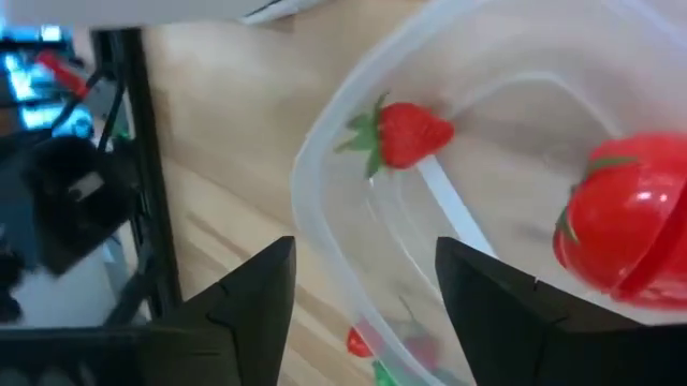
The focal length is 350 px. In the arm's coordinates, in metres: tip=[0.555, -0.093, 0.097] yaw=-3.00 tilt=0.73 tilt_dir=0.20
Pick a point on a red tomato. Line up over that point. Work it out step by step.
Red tomato: at (629, 232)
Where the gripper would land: (484, 179)
Gap right in the image ≈ 0.058 m
Gap up in the image ≈ 0.012 m (as if seen from straight overhead; perspective puts the point's pixel below the landing spot)
Image right, in the arm's axes = (cos(yaw), sin(yaw)) = (cos(-3.00), sin(-3.00)) = (-0.990, -0.141)
Image up, in the arm's axes = (-sin(yaw), cos(yaw)) = (0.141, -0.990)
Move = gap right · image right + gap up · image up = 0.058 · (-0.990, -0.141) + 0.012 · (0.141, -0.990) = (-0.056, -0.020) m
New position = tip + move = (0.555, -0.093) + (-0.056, -0.020) = (0.499, -0.113) m
Length of the move = √((-0.056)² + (-0.020)²) = 0.059 m
Lined up already (within 0.02 m)? 0.059 ≥ 0.02, so no
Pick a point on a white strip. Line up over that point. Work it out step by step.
White strip: at (451, 209)
Where the gripper would land: (484, 179)
Gap right in the image ≈ -0.014 m
Gap up in the image ≈ -0.020 m
Image right, in the arm's axes = (cos(yaw), sin(yaw)) = (cos(-3.00), sin(-3.00)) = (-0.990, -0.141)
Image up, in the arm's axes = (-sin(yaw), cos(yaw)) = (0.141, -0.990)
Move = gap right · image right + gap up · image up = -0.014 · (-0.990, -0.141) + (-0.020) · (0.141, -0.990) = (0.011, 0.022) m
New position = tip + move = (0.555, -0.093) + (0.011, 0.022) = (0.566, -0.071) m
Length of the move = √(0.011² + 0.022²) = 0.025 m
Lined up already (within 0.02 m)? 0.025 ≥ 0.02, so no
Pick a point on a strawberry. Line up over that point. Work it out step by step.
Strawberry: at (403, 135)
Where the gripper would land: (484, 179)
Gap right in the image ≈ -0.030 m
Gap up in the image ≈ 0.021 m
Image right, in the arm's axes = (cos(yaw), sin(yaw)) = (cos(-3.00), sin(-3.00)) = (-0.990, -0.141)
Image up, in the arm's axes = (-sin(yaw), cos(yaw)) = (0.141, -0.990)
Move = gap right · image right + gap up · image up = -0.030 · (-0.990, -0.141) + 0.021 · (0.141, -0.990) = (0.033, -0.017) m
New position = tip + move = (0.555, -0.093) + (0.033, -0.017) = (0.588, -0.110) m
Length of the move = √(0.033² + (-0.017)²) = 0.037 m
Lined up already (within 0.02 m)? 0.037 ≥ 0.02, so no
